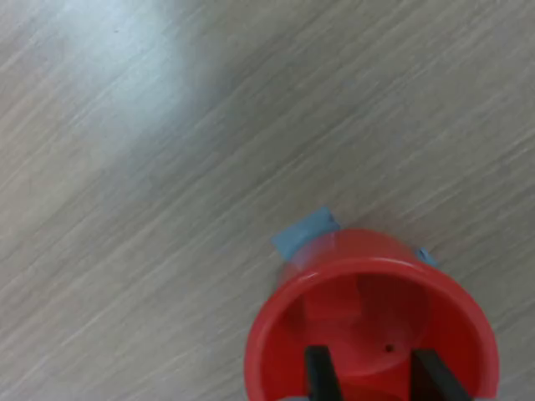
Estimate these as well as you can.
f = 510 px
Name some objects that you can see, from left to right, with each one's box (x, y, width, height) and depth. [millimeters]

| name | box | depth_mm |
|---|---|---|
| red plastic cup | [244, 229, 255, 172] | 264 |
| blue tape | [272, 207, 68, 54] | 264 |

